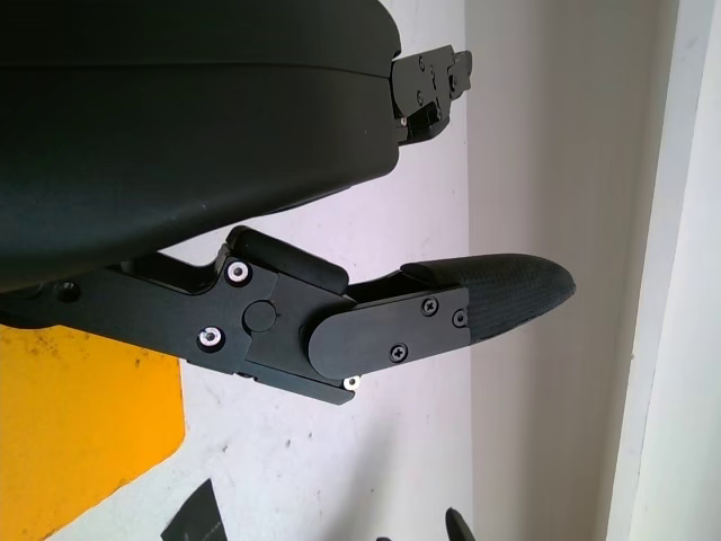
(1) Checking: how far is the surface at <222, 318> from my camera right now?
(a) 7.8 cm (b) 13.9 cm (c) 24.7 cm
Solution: (a) 7.8 cm
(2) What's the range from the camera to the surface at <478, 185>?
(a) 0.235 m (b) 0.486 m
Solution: (b) 0.486 m
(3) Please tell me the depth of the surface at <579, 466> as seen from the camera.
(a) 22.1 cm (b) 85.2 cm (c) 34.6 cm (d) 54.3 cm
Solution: (d) 54.3 cm
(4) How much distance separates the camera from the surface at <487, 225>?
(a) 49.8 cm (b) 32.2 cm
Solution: (a) 49.8 cm
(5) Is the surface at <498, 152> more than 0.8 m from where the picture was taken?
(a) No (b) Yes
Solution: (a) No
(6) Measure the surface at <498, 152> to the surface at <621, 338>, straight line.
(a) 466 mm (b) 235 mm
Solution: (b) 235 mm
